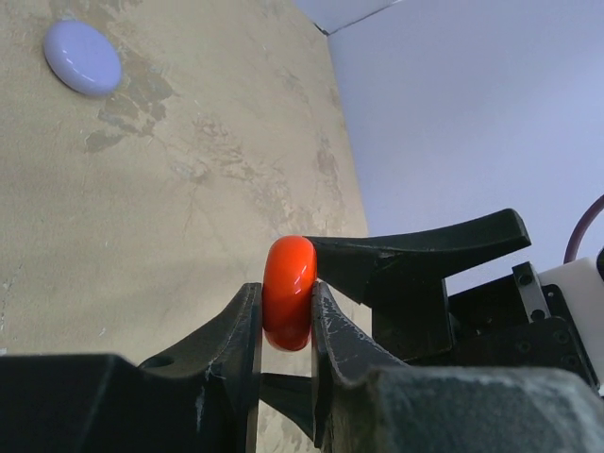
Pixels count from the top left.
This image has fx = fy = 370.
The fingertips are 0.158 meters off the table.
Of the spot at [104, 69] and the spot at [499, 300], the spot at [499, 300] is higher.
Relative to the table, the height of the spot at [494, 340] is 0.226 meters.
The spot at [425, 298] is 0.194 meters above the table.
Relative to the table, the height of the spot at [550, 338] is 0.248 meters.
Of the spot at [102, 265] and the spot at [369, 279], the spot at [102, 265] is lower.
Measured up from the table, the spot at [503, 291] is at 0.234 meters.
